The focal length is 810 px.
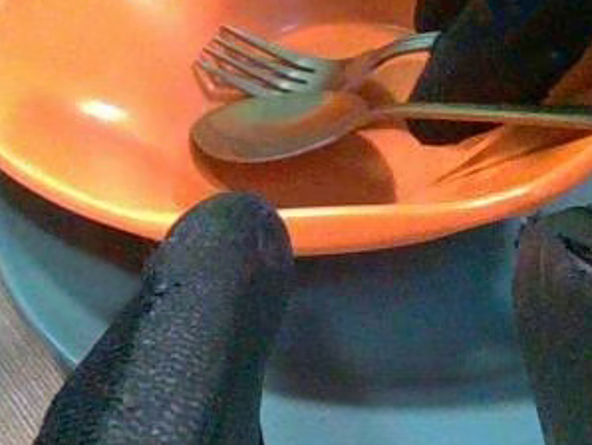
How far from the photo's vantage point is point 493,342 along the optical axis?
0.599 ft

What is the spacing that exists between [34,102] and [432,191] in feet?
0.34

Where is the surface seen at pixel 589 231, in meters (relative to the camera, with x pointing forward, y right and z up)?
(0.085, 0.031, -0.001)

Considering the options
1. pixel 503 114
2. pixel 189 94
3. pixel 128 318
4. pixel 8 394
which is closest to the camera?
pixel 128 318

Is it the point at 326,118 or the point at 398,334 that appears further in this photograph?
the point at 326,118

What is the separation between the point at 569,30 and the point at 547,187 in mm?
39

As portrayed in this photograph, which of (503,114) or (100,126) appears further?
(100,126)

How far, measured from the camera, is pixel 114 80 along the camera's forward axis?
235 millimetres

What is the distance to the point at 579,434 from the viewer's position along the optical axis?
78 millimetres

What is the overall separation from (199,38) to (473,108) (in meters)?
0.11

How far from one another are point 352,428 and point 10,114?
4.36 inches

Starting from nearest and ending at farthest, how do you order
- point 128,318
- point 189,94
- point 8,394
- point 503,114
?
point 128,318
point 503,114
point 8,394
point 189,94

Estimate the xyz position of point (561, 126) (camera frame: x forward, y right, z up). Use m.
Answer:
(0.165, 0.055, 0.020)

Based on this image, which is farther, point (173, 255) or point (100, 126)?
point (100, 126)

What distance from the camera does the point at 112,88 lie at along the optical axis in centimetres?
23.3

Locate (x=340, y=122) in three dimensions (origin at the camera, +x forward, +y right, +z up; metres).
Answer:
(0.219, 0.012, 0.027)

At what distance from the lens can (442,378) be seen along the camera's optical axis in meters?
0.18

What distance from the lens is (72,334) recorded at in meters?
0.18

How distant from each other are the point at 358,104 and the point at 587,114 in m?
0.08

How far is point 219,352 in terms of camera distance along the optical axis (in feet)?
0.23

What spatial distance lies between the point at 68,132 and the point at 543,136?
0.12 m

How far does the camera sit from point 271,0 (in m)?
0.27

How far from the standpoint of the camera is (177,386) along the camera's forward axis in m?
0.07
